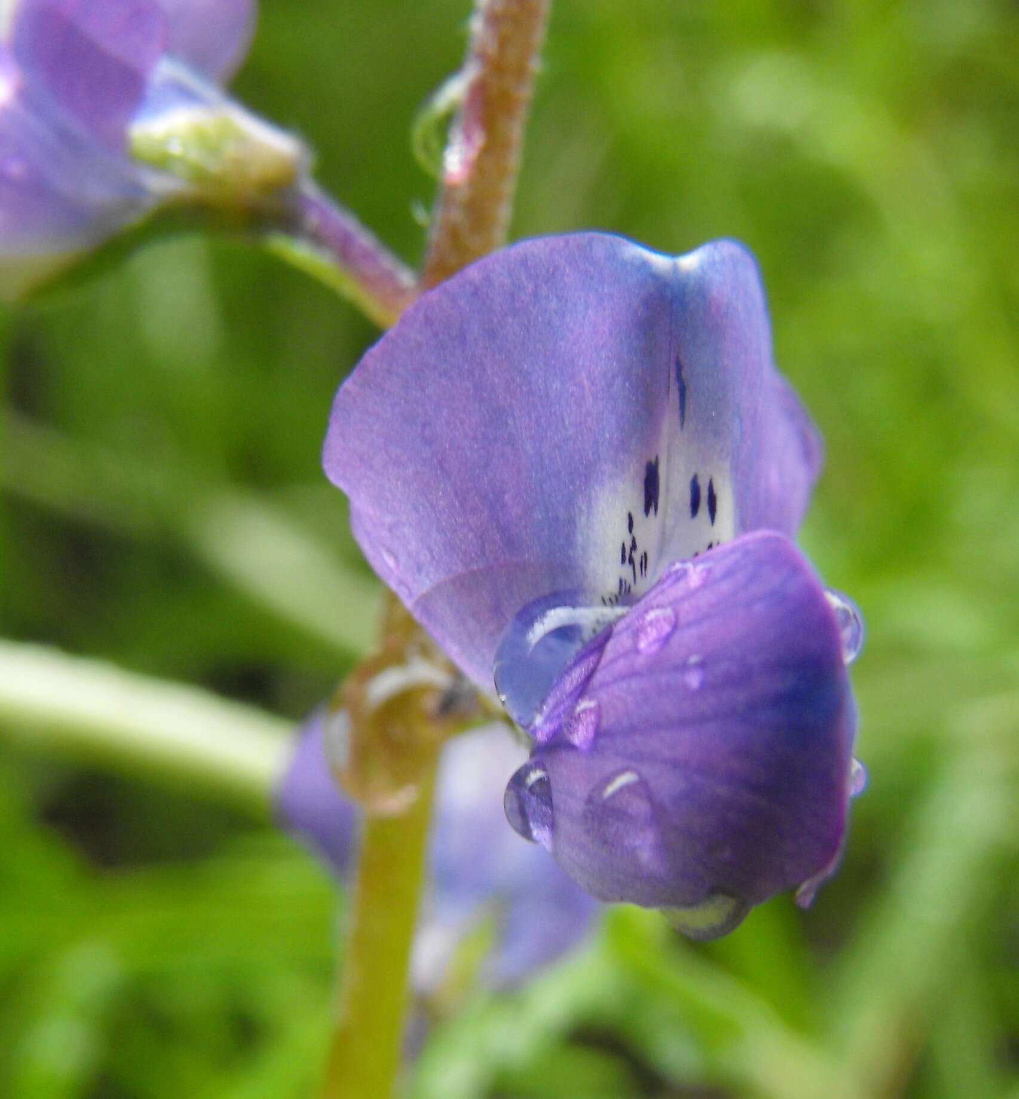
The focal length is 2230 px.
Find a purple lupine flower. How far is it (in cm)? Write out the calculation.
Location: (587, 546)
Opposite edges: (494, 255), (752, 903)
Span in the image = √((752 - 494)² + (903 - 255)²) = 697 px
Actual span ≈ 1.1 cm
Distance = focal length × actual span / span in the image = 2230 × 1.1 / 697 = 3.5 cm
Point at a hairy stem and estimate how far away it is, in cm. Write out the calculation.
Location: (407, 831)
Opposite edges: (361, 1092), (507, 0)
Span in the image = √((507 - 361)² + (1092 - 0)²) = 1102 px
Actual span ≈ 1.9 cm
Distance = focal length × actual span / span in the image = 2230 × 1.9 / 1102 = 3.8 cm
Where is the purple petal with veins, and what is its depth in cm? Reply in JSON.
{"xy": [566, 431], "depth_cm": 3.5}
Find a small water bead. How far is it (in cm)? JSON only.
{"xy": [545, 649], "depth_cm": 3.5}
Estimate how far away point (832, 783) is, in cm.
3.2
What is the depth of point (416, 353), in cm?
3.3
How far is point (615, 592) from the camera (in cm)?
3.6
